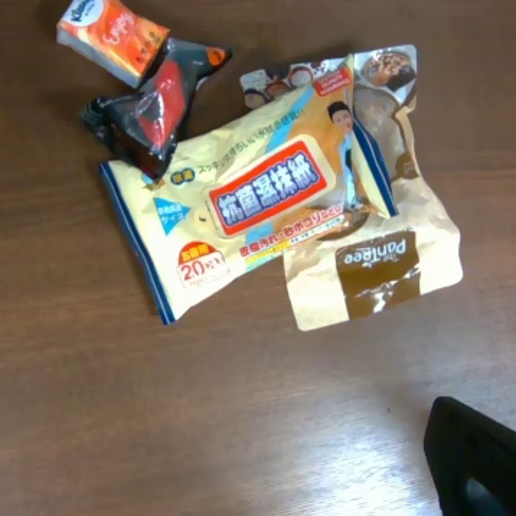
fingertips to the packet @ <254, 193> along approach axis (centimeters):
27.2
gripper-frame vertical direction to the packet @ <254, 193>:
down
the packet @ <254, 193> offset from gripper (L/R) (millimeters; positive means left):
-42
